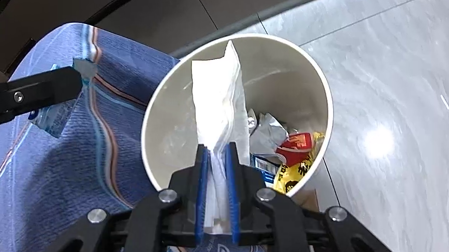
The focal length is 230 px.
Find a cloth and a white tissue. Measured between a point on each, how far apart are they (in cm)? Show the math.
Cloth: at (35, 182), depth: about 13.6 cm
White tissue: at (217, 90), depth: about 14.0 cm
Offset in the image plane: about 16.8 cm
Depth offset = 14.0 - 13.6 = 0.4 cm
Straight-line distance = sqrt(offset in the image plane^2 + depth offset^2) = sqrt(16.8^2 + 0.4^2) = 16.8 cm
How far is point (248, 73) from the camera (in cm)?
29.9
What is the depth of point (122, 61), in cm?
27.2
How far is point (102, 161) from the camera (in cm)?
18.3
